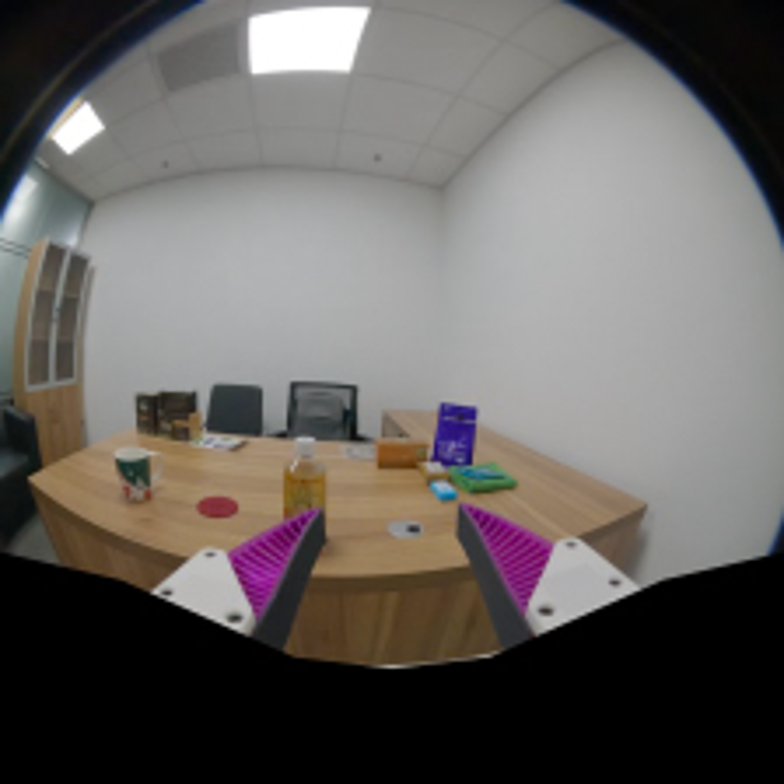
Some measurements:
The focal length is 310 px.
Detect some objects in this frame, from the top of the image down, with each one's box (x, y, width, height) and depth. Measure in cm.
1. black mesh office chair: [276, 382, 95, 59], 170.6 cm
2. black mesh office chair: [206, 385, 56, 53], 175.5 cm
3. brown box: [136, 392, 22, 42], 78.2 cm
4. brown box: [158, 392, 38, 46], 81.2 cm
5. purple bag: [430, 402, 50, 64], 88.6 cm
6. bottle of yellow liquid: [284, 438, 42, 80], 41.8 cm
7. brown box: [374, 438, 56, 31], 87.3 cm
8. green packet: [448, 462, 70, 32], 74.2 cm
9. small blue box: [430, 480, 28, 20], 66.5 cm
10. red round coaster: [196, 497, 42, 21], 48.4 cm

